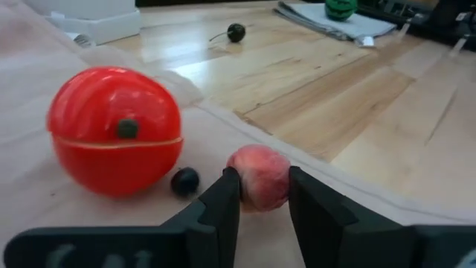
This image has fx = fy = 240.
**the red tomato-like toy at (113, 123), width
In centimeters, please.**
5.3 centimeters

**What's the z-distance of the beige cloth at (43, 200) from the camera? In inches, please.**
4.3 inches

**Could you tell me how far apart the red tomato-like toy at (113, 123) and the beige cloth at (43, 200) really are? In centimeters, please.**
5.5 centimeters

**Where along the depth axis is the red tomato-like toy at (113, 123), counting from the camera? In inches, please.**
3.7 inches

